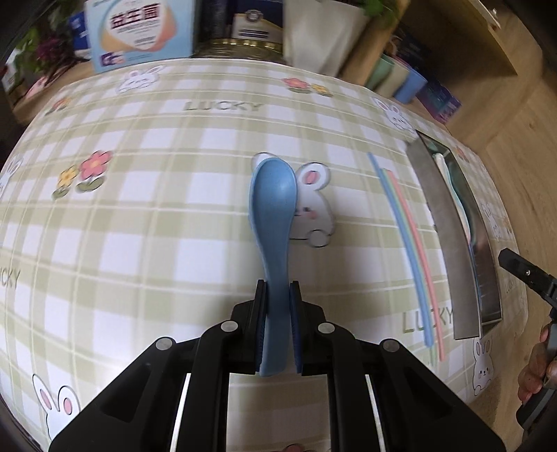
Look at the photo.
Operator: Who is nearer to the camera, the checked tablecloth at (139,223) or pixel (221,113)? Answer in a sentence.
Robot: Pretty sure it's the checked tablecloth at (139,223).
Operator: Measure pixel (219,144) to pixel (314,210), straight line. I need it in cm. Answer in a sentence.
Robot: It's about 11.1 cm.
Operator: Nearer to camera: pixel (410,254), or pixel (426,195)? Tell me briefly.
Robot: Should be pixel (410,254).
